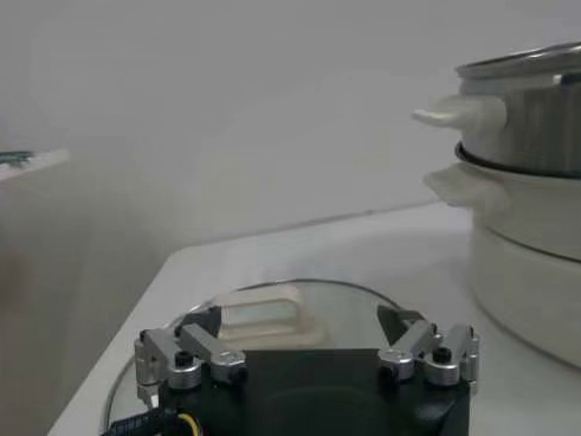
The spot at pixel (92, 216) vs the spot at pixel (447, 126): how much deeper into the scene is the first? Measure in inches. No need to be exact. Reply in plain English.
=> The additional distance from the camera to the spot at pixel (92, 216), beyond the spot at pixel (447, 126), is 16 inches.
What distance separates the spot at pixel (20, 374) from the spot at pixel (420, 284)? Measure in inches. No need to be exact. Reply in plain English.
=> From the spot at pixel (20, 374) to the spot at pixel (420, 284) it is 32 inches.
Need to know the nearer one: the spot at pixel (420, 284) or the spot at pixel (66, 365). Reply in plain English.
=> Between the spot at pixel (420, 284) and the spot at pixel (66, 365), the lens is nearest to the spot at pixel (420, 284).
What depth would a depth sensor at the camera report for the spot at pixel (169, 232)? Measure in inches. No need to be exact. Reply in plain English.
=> From the viewpoint of this photo, the spot at pixel (169, 232) is 27 inches away.
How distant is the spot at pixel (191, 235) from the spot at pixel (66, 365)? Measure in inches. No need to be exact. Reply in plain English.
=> A straight line from the spot at pixel (66, 365) to the spot at pixel (191, 235) would be 16 inches long.
